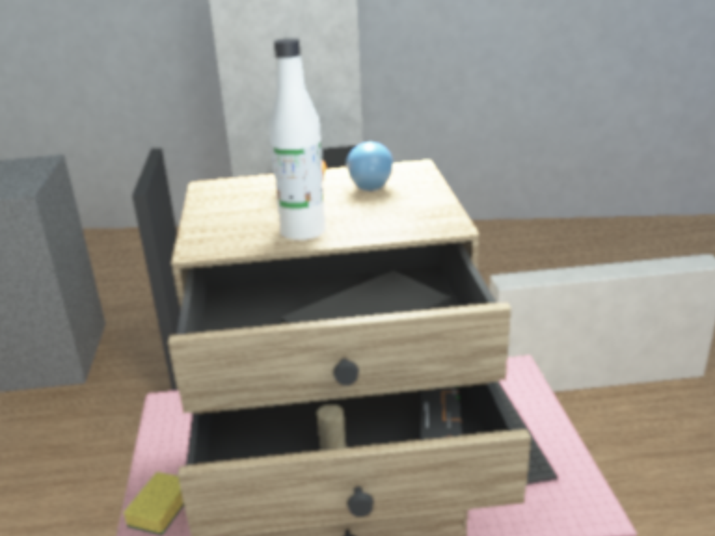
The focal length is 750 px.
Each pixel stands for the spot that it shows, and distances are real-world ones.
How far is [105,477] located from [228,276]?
1.623 m

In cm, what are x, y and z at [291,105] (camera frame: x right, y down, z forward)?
(-7.7, -18.7, 88.1)

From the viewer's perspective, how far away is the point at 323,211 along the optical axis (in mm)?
949

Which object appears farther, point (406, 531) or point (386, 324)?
point (406, 531)

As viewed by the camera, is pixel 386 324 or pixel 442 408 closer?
pixel 386 324

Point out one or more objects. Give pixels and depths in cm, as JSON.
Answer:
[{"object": "cylinder", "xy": [330, 428], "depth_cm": 83.9}, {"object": "ball", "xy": [369, 166], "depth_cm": 104.3}, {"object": "sponge", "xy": [155, 505], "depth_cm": 119.7}, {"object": "bottle", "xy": [295, 149], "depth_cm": 89.5}]

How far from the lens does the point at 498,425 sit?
2.735 ft

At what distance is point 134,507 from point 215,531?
1.650 ft

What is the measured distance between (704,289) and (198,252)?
2.152 meters

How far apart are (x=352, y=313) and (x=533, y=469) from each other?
1.771ft

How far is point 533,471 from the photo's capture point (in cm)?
126.2

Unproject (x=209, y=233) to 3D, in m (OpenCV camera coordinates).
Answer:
(-0.193, -0.044, 0.976)

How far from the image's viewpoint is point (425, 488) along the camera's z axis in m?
0.765

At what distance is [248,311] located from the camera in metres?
0.986

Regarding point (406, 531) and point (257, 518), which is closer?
point (257, 518)

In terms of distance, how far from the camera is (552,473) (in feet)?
4.137

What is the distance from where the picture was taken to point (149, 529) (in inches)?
46.55

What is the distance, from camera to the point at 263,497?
0.745 meters
